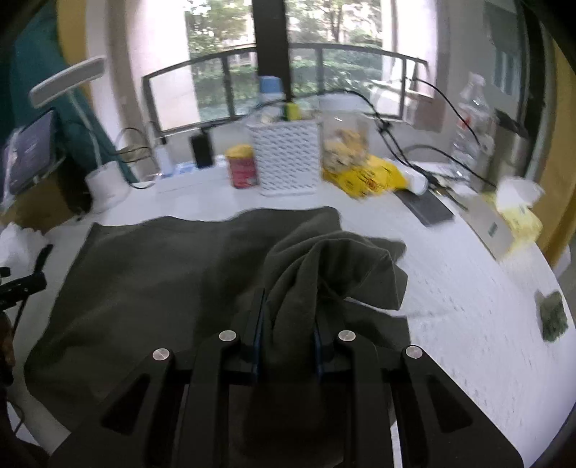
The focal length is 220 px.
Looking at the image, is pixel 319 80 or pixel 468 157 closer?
pixel 468 157

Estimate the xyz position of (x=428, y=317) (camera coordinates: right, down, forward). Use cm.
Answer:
(13.3, 7.7, 16.5)

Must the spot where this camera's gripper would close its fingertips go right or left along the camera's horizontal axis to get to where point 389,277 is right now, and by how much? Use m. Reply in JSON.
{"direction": "right", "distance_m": 0.065}

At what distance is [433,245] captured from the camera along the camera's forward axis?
0.747 feet

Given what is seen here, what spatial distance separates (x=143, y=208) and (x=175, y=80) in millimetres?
1748

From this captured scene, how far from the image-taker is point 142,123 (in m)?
1.43

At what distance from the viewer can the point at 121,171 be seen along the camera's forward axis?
40.2 cm

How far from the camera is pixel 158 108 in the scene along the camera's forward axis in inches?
59.17

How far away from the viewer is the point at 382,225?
0.26m

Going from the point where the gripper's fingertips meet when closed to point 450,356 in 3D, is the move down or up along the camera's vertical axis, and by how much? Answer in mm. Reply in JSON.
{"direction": "down", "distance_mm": 69}

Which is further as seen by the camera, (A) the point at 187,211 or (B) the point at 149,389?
(A) the point at 187,211

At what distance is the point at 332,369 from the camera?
62 mm

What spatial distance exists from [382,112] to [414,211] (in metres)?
1.97

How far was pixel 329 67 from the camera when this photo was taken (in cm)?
143.6

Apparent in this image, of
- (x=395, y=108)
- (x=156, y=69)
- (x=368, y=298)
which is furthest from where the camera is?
(x=395, y=108)

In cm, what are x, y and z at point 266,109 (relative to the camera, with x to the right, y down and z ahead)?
(-2.9, -19.2, 30.1)

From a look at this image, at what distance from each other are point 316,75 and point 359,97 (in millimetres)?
1667

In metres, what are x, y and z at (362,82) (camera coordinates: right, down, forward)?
(0.694, -1.370, 1.573)

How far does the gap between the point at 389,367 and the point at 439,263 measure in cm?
20.2

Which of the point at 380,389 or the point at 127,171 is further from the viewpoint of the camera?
the point at 127,171

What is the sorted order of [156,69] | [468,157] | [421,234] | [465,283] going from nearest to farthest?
[465,283]
[421,234]
[468,157]
[156,69]

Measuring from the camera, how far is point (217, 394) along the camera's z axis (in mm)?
48

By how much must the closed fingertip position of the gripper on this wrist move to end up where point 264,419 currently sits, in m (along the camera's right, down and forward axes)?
(-0.011, 0.047, -0.054)

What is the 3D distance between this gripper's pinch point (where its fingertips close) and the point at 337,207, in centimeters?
19.8

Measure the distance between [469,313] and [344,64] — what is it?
200.8 cm

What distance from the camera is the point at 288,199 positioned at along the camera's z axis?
32.6 cm

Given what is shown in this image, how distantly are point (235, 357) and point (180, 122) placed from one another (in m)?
2.11
